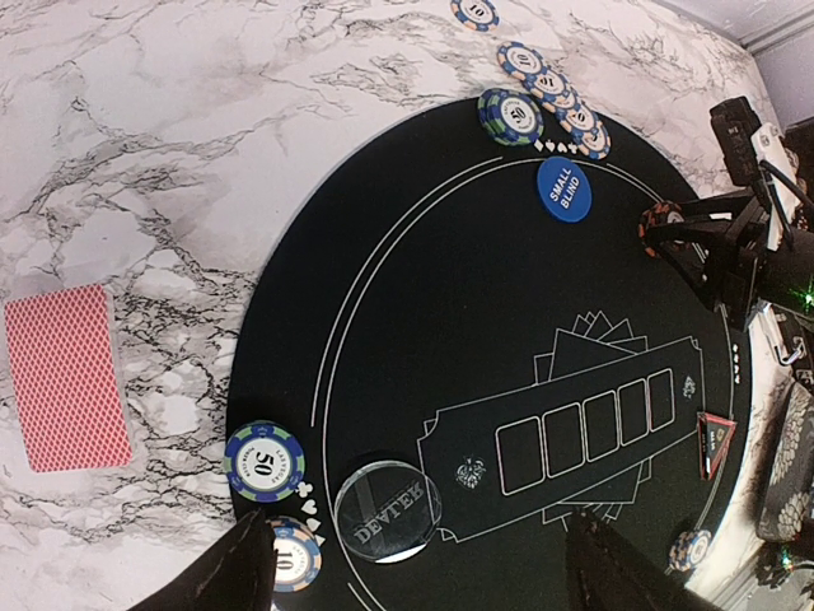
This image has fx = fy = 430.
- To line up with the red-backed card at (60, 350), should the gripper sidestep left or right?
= left
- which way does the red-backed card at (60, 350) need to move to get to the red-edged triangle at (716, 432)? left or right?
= right
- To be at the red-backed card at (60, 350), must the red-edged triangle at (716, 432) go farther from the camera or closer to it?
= closer
